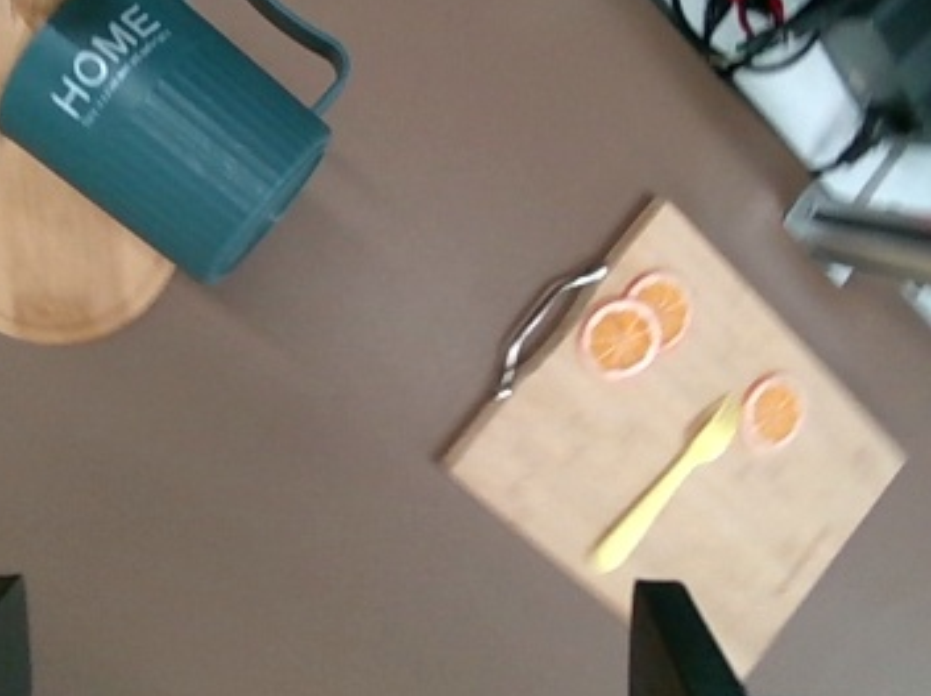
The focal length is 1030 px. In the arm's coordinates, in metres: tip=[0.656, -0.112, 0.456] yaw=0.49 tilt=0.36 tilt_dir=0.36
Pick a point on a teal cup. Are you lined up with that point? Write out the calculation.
Teal cup: pixel (130, 96)
Spot straight below the gripper: (98, 269)
Error right in the image ≈ -0.004 m
Error up in the image ≈ 0.092 m
Image right, in the arm's axes = (cos(yaw), sin(yaw)) = (cos(0.49), sin(0.49)) = (0.882, 0.471)
Image up, in the arm's axes = (-sin(yaw), cos(yaw)) = (-0.471, 0.882)
Move = error right * image right + error up * image up = -0.004 * (0.882, 0.471) + 0.092 * (-0.471, 0.882) = (-0.047, 0.079) m
Target = tip + move = (0.656, -0.112) + (-0.047, 0.079) = (0.609, -0.033) m
Length of the move = sqrt((-0.047)^2 + 0.079^2) = 0.092 m
Lined up (within 0.02 m)? 0.092 >= 0.02, so no
